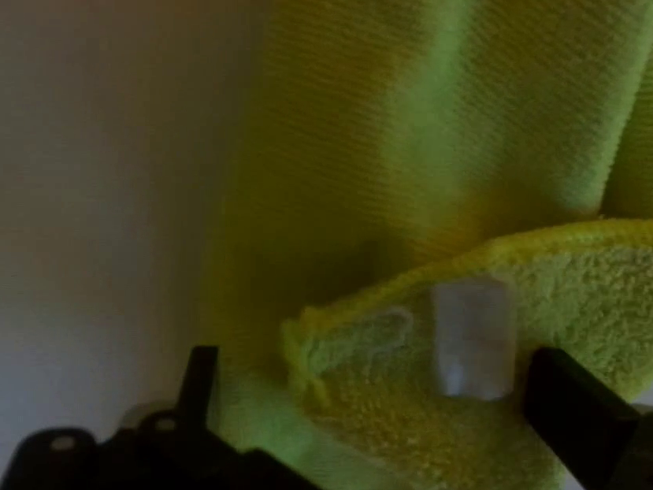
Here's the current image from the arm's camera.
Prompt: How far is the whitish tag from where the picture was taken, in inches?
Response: around 5.8 inches

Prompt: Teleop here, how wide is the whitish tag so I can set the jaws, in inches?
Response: around 0.8 inches

